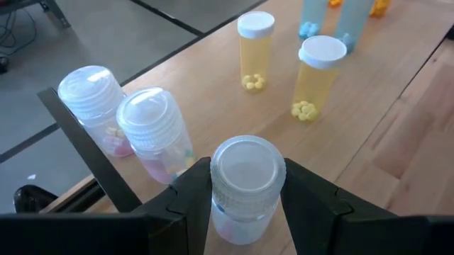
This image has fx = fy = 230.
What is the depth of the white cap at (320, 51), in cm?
14.0
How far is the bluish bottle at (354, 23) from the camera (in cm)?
22.1
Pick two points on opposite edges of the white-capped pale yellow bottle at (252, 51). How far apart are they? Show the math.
Physical span ≈ 2.3 cm
Edges: (240, 51), (269, 51)
Span in pixels = 269 − 240 = 29 px
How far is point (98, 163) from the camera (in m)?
0.137
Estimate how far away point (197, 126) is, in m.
0.188
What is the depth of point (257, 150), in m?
0.100
